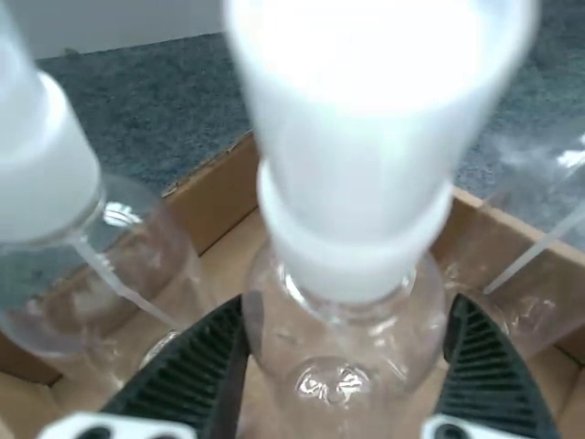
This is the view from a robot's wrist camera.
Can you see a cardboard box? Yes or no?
yes
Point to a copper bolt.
No copper bolt in view, so I can't say.
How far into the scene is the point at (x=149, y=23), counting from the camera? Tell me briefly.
About 11.7 inches from the camera.
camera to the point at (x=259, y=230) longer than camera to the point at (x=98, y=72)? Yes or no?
no
